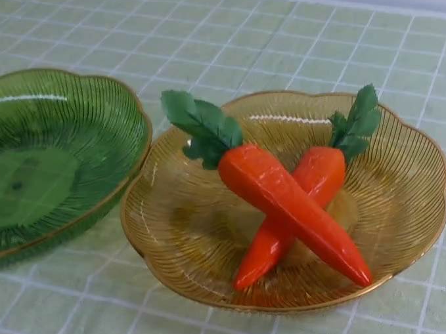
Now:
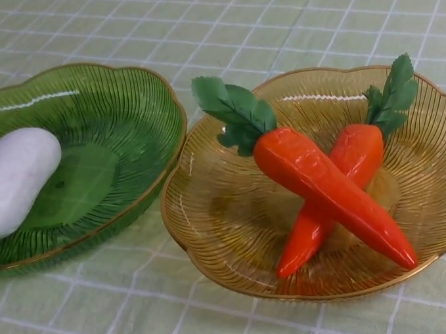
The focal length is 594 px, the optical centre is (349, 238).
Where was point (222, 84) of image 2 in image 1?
[191, 99]
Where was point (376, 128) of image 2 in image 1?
[339, 151]
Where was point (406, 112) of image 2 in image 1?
[368, 138]
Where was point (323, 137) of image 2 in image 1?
[287, 156]
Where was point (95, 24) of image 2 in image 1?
[64, 31]
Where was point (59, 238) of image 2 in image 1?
[13, 239]
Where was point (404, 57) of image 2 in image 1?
[369, 87]
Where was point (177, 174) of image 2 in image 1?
[138, 182]
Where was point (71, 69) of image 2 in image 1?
[37, 72]
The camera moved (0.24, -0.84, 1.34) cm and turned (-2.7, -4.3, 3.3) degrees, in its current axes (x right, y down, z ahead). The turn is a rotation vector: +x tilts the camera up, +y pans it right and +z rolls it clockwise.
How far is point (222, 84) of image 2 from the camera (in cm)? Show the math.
Same point in image 1: (191, 99)
Lens distortion: small
Corrected for the turn = (191, 99) rotated by (2.7, 4.3, -3.3) degrees = (228, 80)
Parallax in x = 228 - 222 = 6 px, too small to triangulate
Depth by eye ~ 43.3 cm
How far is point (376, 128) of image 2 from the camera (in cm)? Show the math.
Same point in image 1: (339, 151)
Lens distortion: small
Corrected for the turn = (339, 151) rotated by (2.7, 4.3, -3.3) degrees = (378, 122)
Parallax in y = 122 - 128 = -6 px, too small to triangulate
Depth by eye ~ 47.7 cm
